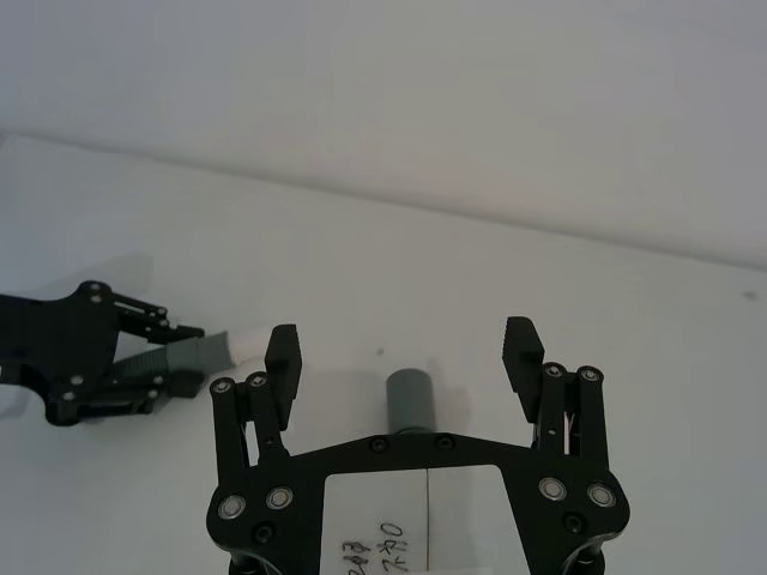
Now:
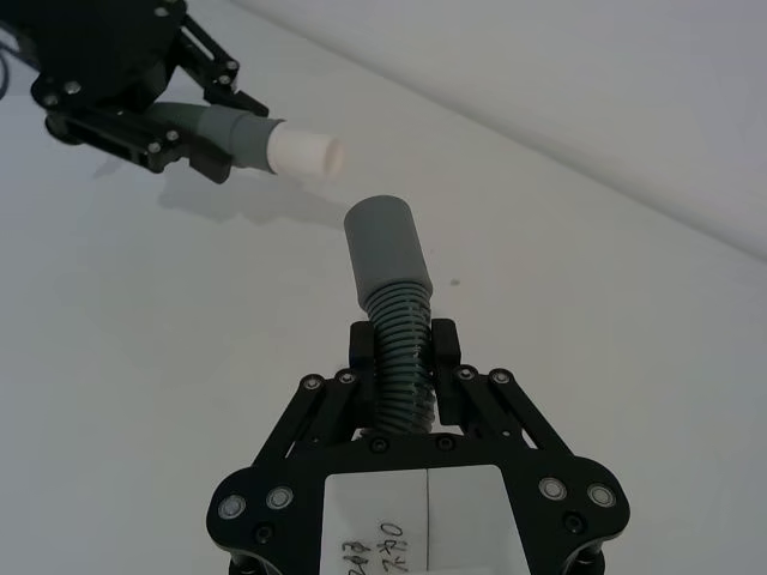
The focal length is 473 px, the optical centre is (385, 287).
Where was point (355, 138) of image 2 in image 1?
[234, 244]
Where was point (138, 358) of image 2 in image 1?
[72, 549]
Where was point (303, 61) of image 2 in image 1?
[159, 182]
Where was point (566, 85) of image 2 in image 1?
[408, 150]
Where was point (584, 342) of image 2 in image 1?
[497, 369]
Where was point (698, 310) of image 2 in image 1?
[576, 310]
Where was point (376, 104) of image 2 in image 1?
[244, 206]
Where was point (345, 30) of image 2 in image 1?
[193, 144]
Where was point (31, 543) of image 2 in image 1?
out of view
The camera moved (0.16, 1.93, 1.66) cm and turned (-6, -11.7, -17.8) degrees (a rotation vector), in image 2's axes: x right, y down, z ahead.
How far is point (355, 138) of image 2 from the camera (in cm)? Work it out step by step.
Same point in image 1: (234, 244)
Lens distortion: small
Corrected for the turn = (234, 244) rotated by (6, 11.7, 17.8) degrees = (359, 168)
Disparity in y = 168 - 138 = 30 px
Pixels from centre = 168 - 287 = -119 px
Depth = (focal length × move down - pixels from centre × move ahead) / disparity = (473 × 1.93 - (-119) × 1.66) / 30 = (912.89 - (-197.54)) / 30 = 1110.43 / 30 = 37.0 cm
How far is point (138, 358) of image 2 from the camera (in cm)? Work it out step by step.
Same point in image 1: (72, 549)
Lens distortion: small
Corrected for the turn = (72, 549) rotated by (6, 11.7, 17.8) degrees = (157, 387)
Disparity in y = 387 - 358 = 29 px
Pixels from centre = 387 - 287 = 100 px
Depth = (focal length × move down - pixels from centre × move ahead) / disparity = (473 × 1.93 - 100 × 1.66) / 29 = (912.89 - 166) / 29 = 746.89 / 29 = 25.8 cm
